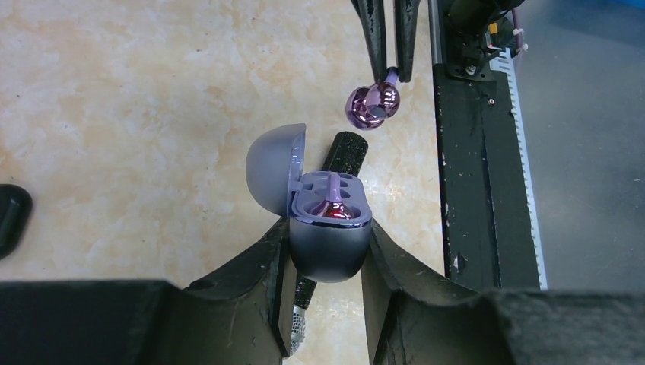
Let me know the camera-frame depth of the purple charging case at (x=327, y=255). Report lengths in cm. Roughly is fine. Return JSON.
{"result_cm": 10}
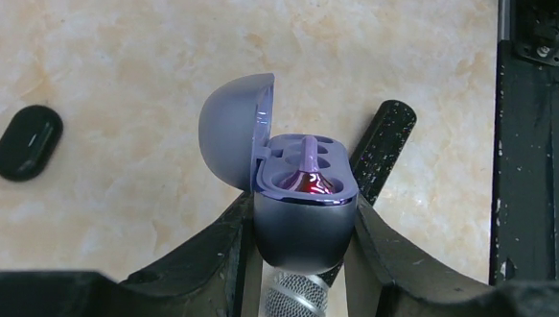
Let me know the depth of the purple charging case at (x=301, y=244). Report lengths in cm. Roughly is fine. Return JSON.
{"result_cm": 10}
